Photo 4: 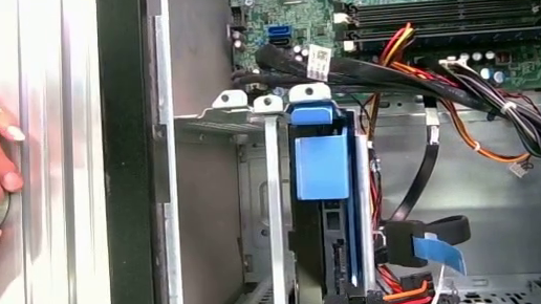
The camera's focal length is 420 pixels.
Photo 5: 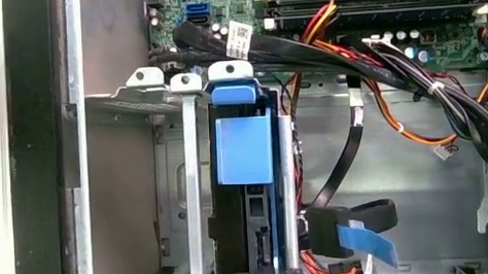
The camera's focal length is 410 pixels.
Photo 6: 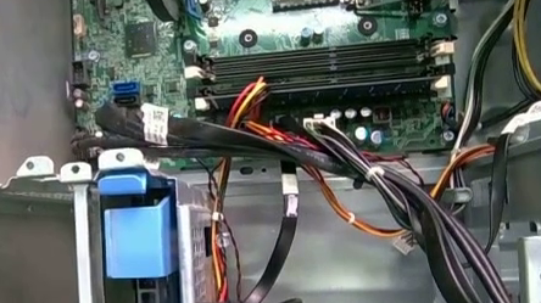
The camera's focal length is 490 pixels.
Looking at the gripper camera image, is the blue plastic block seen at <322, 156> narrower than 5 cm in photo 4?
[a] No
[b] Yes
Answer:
b
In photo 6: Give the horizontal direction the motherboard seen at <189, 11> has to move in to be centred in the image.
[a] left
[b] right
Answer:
b
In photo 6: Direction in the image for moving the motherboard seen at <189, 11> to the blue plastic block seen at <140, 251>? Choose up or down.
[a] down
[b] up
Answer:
a
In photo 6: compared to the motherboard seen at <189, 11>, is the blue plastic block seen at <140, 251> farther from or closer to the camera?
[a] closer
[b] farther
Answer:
a
